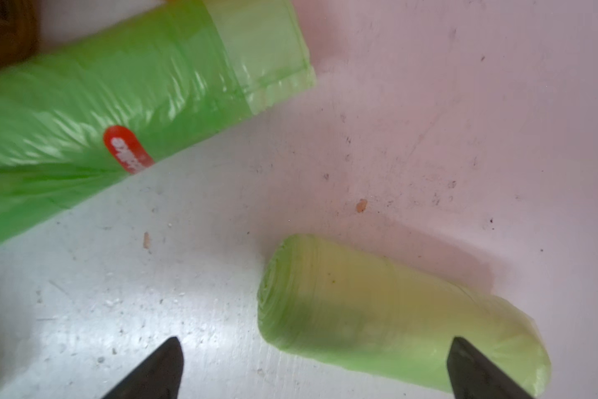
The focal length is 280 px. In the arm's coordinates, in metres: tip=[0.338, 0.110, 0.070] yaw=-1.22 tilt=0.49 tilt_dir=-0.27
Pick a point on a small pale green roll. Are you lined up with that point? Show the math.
Small pale green roll: at (394, 325)
Spot straight below the gripper: (302, 325)
Error right in the image: about 0.043 m
Error up in the image: about -0.006 m
Image right, in the arm's axes = (cos(yaw), sin(yaw)) = (cos(-1.22), sin(-1.22)) = (0.344, -0.939)
Image up, in the arm's axes = (-sin(yaw), cos(yaw)) = (0.939, 0.344)
Move = error right * image right + error up * image up = 0.043 * (0.344, -0.939) + (-0.006) * (0.939, 0.344) = (0.009, -0.042) m
Target = tip + move = (0.338, 0.110) + (0.009, -0.042) = (0.347, 0.068) m
Distance to move = sqrt(0.009^2 + (-0.042)^2) = 0.043 m
Lined up (within 0.02 m)? 0.043 >= 0.02, so no
